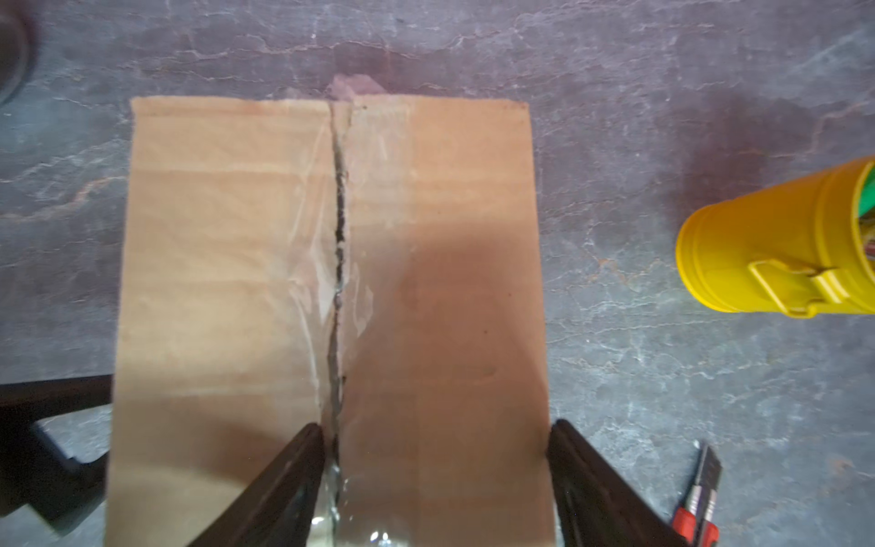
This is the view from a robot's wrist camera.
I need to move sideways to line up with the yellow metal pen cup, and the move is 22.5 centimetres right.
